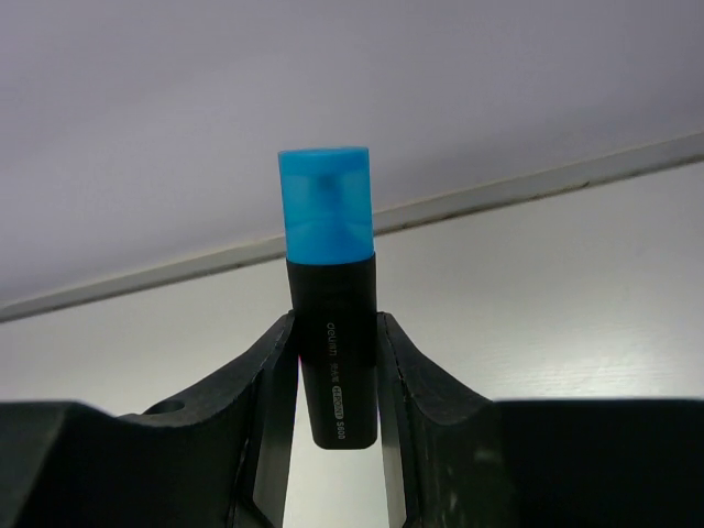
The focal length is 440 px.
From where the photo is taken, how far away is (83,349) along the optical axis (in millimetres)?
614

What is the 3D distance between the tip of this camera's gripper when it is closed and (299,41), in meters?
0.246

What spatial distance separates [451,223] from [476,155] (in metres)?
0.071

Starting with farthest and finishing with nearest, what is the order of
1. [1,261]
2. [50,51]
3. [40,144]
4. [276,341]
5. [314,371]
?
[1,261] → [40,144] → [50,51] → [314,371] → [276,341]

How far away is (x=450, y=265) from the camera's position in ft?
1.397

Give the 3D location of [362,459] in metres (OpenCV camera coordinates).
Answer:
(0.007, 0.173, 0.391)

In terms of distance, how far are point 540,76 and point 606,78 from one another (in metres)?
0.052

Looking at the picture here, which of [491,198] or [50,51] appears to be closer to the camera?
[50,51]

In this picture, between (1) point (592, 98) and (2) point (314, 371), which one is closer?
(2) point (314, 371)

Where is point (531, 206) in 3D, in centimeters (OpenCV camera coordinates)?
(17.0, -5.8, 41.4)

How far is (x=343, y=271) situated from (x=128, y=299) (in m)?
0.581

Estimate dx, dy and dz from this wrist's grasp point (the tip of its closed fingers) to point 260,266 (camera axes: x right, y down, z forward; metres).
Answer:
(-0.109, -0.020, 0.380)

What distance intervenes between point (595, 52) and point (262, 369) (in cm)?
34.3

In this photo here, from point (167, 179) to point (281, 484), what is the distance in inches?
17.37

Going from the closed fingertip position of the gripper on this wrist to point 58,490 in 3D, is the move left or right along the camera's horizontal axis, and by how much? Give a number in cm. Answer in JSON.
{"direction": "left", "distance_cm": 1.6}

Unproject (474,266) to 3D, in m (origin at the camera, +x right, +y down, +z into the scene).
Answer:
(0.115, 0.000, 0.415)

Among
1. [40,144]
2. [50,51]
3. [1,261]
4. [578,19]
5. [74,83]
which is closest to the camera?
[578,19]

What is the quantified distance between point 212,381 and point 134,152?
41.3cm

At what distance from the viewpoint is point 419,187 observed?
0.472 metres

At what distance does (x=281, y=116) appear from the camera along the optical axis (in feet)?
1.248

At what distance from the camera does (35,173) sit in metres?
0.464

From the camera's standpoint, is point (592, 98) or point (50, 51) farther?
point (592, 98)

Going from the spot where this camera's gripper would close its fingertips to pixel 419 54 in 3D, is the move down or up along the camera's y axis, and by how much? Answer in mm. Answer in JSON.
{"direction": "up", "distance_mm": 176}

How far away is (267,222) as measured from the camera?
549 millimetres

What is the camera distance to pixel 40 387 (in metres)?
0.621

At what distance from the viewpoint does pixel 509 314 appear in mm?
385

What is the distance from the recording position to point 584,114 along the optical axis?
1.215 feet
